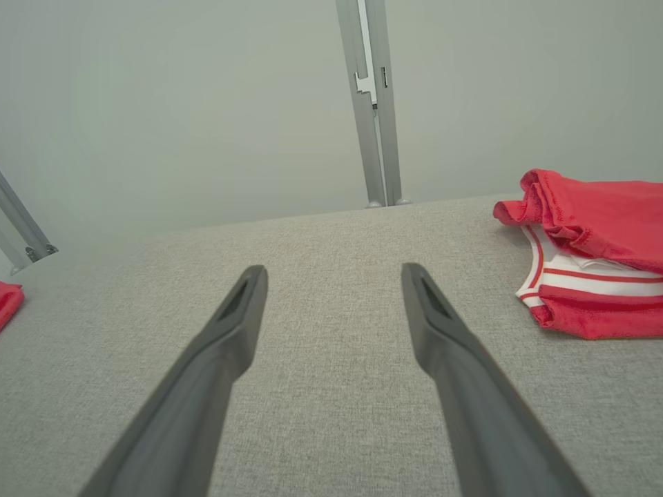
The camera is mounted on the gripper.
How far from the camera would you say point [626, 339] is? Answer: 21.6 centimeters
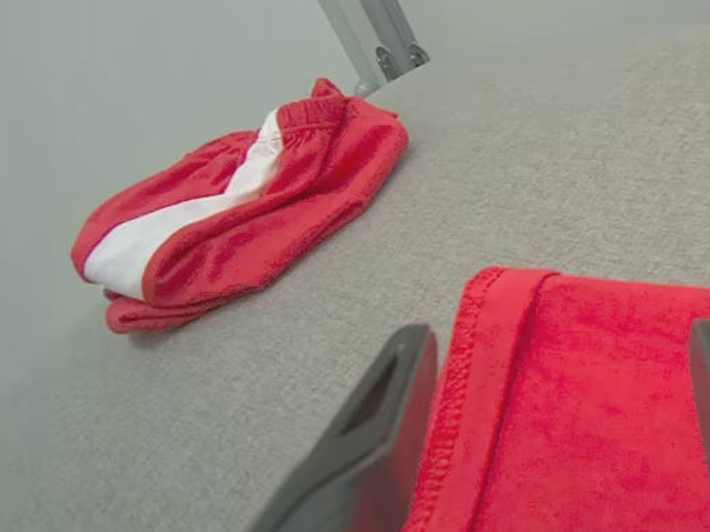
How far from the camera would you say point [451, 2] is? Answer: 95.8 centimeters
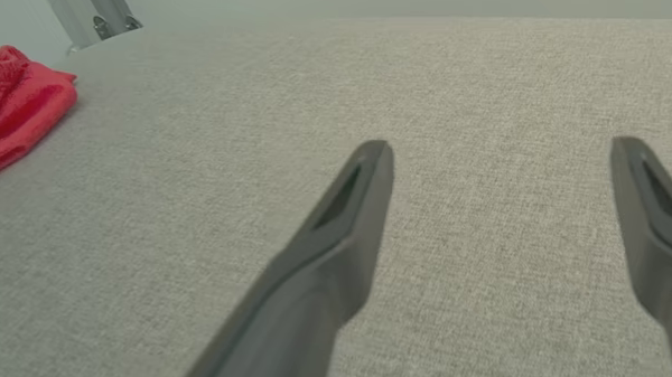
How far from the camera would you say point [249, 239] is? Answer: 27.5 centimeters
